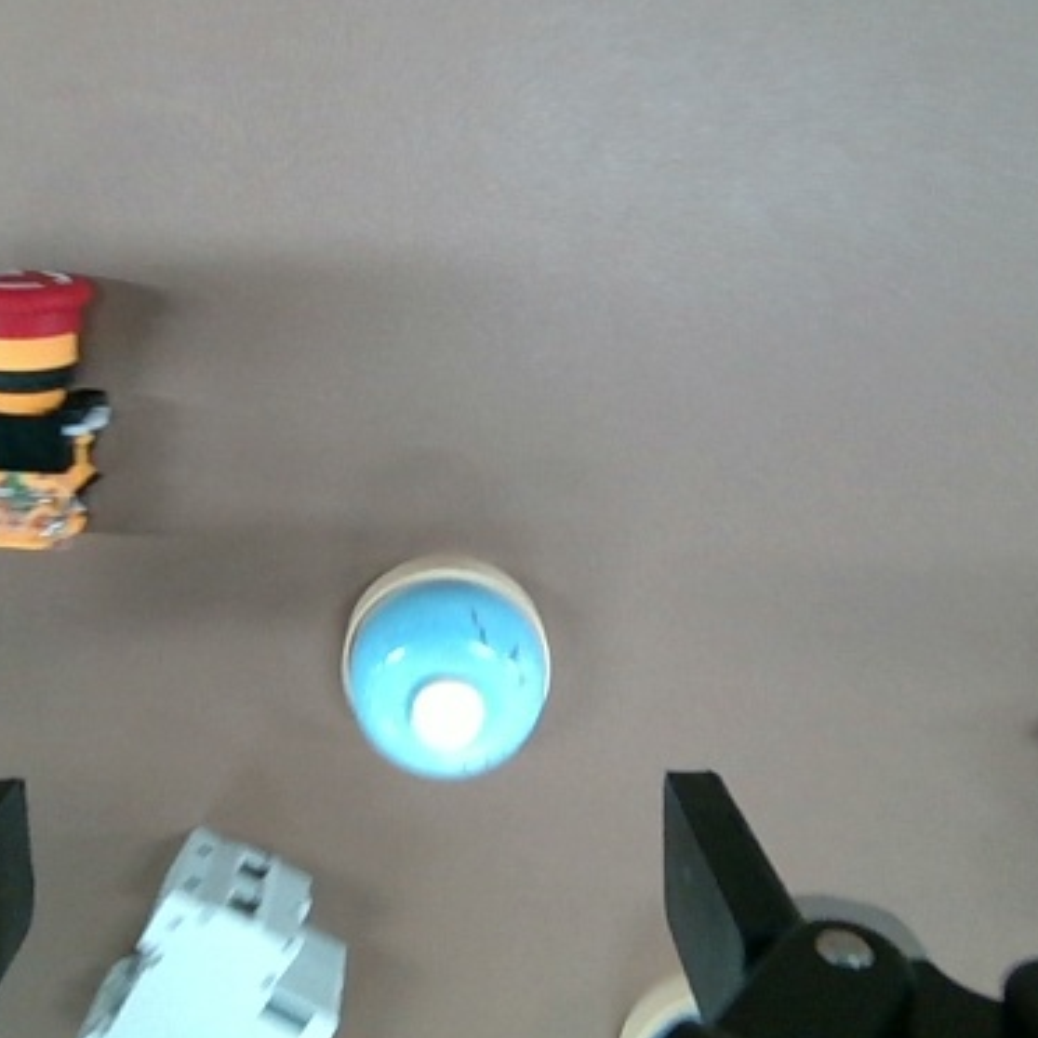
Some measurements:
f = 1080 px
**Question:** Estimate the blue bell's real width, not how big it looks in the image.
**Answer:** 62 millimeters

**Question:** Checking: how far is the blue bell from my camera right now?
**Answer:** 306 millimeters

